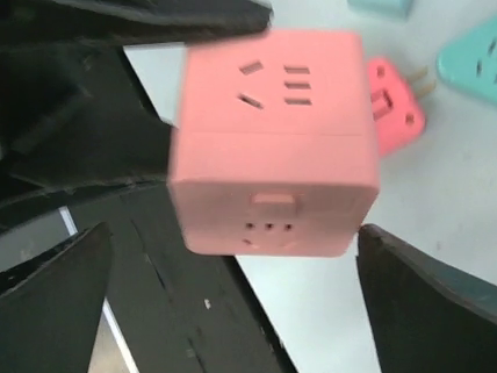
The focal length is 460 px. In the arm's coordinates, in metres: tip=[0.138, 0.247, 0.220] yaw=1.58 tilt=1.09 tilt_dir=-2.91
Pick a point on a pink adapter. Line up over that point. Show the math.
Pink adapter: at (274, 159)
Going straight down, the gripper lands at: (233, 230)
Offset right in the picture ≈ 0.021 m
Offset up in the picture ≈ 0.019 m
Picture right, in the arm's axes = (cos(yaw), sin(yaw)) = (cos(1.58), sin(1.58)) = (-0.009, 1.000)
Picture up, in the arm's axes = (-sin(yaw), cos(yaw)) = (-1.000, -0.009)
Move = offset right × picture right + offset up × picture up = 0.021 × (-0.009, 1.000) + 0.019 × (-1.000, -0.009) = (-0.019, 0.021) m
New position = tip + move = (0.138, 0.247) + (-0.019, 0.021) = (0.119, 0.268) m
Distance to move = √((-0.019)² + 0.021²) = 0.028 m
Lined up before the move (within 0.02 m)? 0.028 ≥ 0.02, so no
